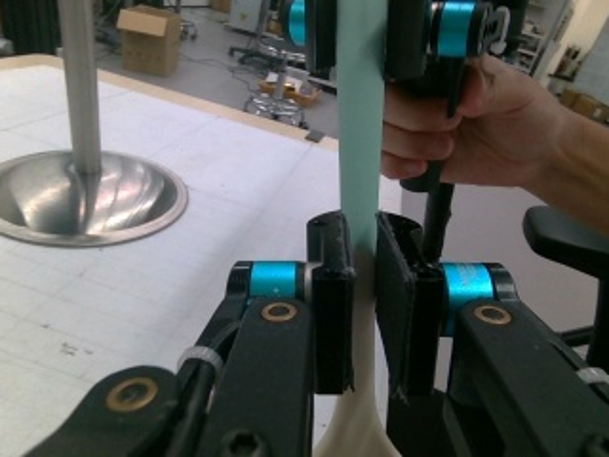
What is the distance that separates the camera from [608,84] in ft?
12.433

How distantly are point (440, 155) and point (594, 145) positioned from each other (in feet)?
0.373

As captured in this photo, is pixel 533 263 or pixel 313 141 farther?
pixel 533 263

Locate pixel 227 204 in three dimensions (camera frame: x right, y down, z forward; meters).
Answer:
(-0.066, -0.020, 0.354)

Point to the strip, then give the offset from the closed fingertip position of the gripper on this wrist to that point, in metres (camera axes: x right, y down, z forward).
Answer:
(360, 143), offset (-0.001, -0.026, -0.014)

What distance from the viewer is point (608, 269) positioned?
0.331 metres

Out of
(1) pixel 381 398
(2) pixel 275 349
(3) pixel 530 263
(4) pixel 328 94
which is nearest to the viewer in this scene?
(2) pixel 275 349

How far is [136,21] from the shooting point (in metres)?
2.531

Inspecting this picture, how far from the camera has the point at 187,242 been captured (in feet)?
0.981

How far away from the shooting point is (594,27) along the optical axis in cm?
389.9

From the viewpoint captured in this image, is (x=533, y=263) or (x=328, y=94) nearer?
(x=533, y=263)

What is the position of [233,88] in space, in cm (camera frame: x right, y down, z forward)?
(-48.9, -96.2, 284.4)

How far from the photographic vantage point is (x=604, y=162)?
253 millimetres

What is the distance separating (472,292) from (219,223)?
271mm

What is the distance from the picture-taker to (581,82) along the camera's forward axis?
407.4 centimetres

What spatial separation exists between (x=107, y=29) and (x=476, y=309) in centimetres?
364.4

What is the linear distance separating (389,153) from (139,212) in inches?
7.44

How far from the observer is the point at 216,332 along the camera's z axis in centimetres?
7.1
